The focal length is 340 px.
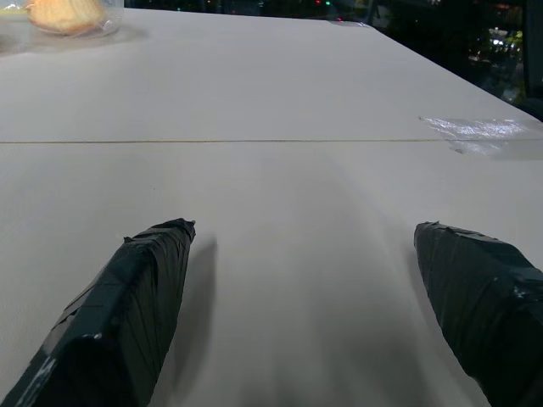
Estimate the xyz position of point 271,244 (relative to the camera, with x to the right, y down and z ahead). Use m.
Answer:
(0.002, 0.015, 0.123)

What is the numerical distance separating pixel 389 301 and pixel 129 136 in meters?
0.153

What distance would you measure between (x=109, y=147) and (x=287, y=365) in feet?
0.458

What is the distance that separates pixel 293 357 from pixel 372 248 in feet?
0.178

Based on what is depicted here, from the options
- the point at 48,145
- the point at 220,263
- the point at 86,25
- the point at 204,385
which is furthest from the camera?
the point at 86,25

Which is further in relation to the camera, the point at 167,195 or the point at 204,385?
the point at 167,195

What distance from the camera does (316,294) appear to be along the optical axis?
0.351 ft

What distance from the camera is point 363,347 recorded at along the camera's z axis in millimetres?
93

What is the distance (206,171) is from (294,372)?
100 millimetres

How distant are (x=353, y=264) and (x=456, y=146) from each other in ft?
0.469

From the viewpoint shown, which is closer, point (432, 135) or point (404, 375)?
point (404, 375)

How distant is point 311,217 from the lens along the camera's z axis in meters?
0.138

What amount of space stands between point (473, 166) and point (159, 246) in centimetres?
18.7

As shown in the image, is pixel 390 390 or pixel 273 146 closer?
pixel 390 390

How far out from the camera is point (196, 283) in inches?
4.20

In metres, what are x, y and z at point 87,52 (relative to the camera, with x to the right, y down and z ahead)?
(-0.171, -0.145, 0.318)

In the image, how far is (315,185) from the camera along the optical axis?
15.8cm

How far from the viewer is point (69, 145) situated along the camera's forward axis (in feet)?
0.561

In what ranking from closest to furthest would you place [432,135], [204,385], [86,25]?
[204,385] < [432,135] < [86,25]

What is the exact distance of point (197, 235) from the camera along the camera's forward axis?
0.407ft

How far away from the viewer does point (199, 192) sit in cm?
14.5

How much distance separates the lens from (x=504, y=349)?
0.204ft

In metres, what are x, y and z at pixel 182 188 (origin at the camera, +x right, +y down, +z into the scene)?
(-0.037, -0.006, 0.147)
